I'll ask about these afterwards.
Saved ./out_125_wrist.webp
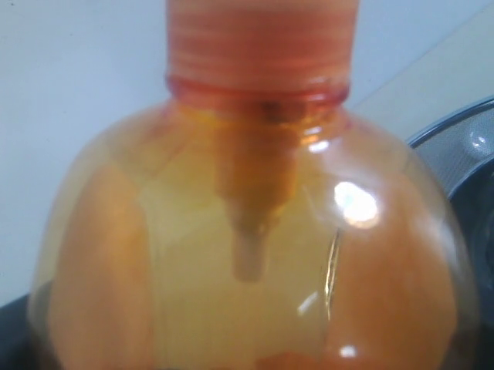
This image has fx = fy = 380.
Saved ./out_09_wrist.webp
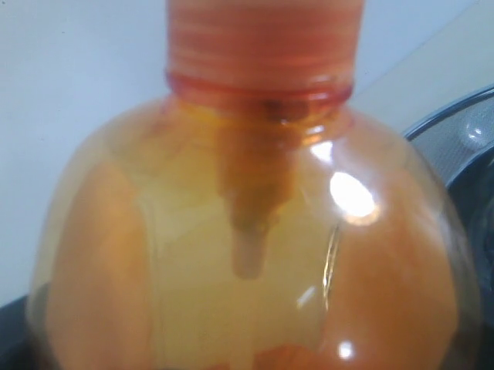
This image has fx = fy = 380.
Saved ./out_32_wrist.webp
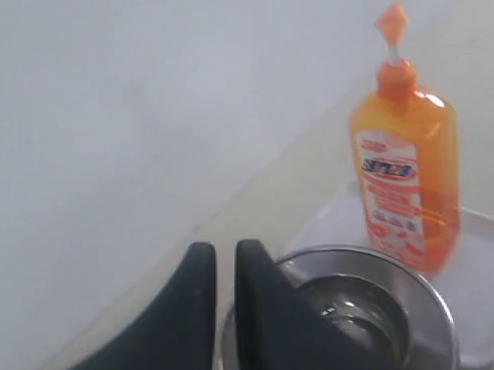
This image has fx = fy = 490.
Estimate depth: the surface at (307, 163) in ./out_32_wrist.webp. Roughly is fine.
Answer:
811 mm.
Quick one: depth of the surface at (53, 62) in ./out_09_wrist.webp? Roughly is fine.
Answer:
317 mm.
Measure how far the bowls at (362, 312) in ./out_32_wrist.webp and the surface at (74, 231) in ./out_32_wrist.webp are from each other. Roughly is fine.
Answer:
345 mm.
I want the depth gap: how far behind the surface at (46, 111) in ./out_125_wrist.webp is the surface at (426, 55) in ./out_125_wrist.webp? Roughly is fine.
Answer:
106 mm.
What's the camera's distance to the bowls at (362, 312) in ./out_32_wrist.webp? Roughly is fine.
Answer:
523 mm.
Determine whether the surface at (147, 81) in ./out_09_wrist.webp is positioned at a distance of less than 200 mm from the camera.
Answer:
Nope.
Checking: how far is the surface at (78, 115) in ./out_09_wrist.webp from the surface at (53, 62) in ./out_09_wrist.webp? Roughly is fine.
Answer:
48 mm.
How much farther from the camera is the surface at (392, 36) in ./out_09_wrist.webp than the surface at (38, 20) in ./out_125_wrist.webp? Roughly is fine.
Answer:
141 mm.
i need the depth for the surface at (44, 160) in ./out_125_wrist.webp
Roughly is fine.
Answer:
344 mm.
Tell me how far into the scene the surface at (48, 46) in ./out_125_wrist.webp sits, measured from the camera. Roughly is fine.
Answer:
311 mm.
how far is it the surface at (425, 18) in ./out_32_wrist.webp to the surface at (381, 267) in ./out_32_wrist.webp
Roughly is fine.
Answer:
641 mm.
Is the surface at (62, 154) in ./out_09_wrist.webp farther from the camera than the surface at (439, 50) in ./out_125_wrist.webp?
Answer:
Nope.
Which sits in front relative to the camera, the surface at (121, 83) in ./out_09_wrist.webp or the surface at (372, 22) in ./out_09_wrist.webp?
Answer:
The surface at (121, 83) in ./out_09_wrist.webp.
